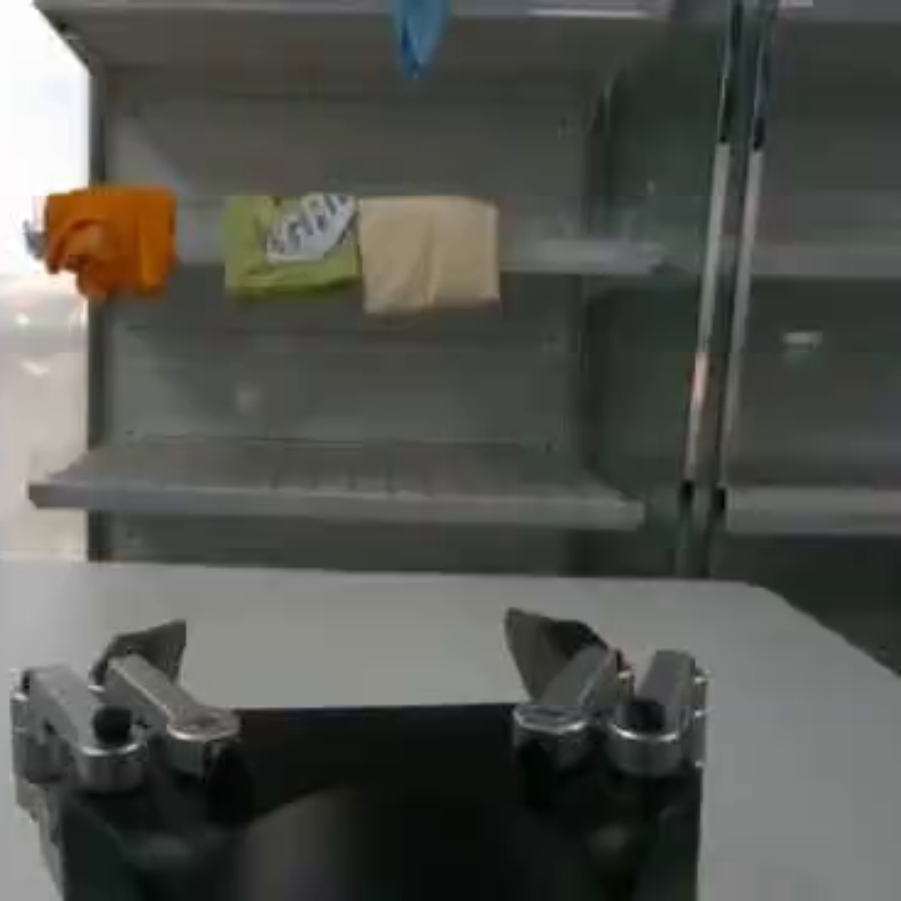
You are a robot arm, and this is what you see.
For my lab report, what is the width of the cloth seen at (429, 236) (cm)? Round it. 19 centimeters, roughly.
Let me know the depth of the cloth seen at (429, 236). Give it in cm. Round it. 113 centimeters, roughly.
